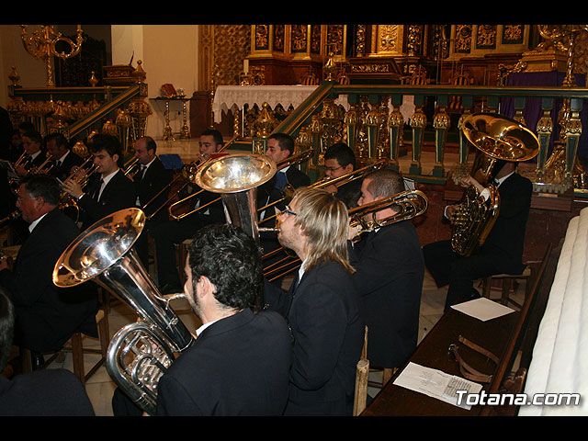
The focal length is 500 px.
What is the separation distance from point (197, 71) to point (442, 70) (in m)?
5.75

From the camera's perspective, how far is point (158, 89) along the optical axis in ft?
36.9

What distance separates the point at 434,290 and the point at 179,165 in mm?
3762

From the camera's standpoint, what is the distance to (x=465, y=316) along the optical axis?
2.69 metres

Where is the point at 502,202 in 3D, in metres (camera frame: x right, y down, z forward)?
(1.70, -0.15, 4.07)

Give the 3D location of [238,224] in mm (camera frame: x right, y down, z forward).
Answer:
(-278, 21, 2488)

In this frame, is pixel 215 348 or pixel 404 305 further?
pixel 404 305

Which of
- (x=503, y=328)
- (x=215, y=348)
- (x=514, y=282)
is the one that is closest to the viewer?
(x=215, y=348)

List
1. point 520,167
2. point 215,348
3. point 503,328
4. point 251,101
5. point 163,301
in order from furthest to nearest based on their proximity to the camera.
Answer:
point 251,101 → point 520,167 → point 503,328 → point 163,301 → point 215,348

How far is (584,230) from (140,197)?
4.35m

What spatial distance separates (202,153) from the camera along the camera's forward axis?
543cm

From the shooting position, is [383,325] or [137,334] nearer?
[137,334]

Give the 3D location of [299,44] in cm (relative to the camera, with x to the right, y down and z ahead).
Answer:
(14, -403, 1140)

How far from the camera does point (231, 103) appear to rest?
9414 mm

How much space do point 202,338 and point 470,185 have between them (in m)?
2.89

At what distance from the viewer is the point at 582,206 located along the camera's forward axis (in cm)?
464

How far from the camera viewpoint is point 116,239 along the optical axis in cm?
206

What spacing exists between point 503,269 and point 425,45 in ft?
25.5

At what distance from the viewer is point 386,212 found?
3.11 m

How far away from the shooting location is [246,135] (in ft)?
32.9

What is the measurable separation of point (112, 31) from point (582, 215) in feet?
34.4

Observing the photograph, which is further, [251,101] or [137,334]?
[251,101]

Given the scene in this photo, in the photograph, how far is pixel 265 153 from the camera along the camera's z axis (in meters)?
4.93
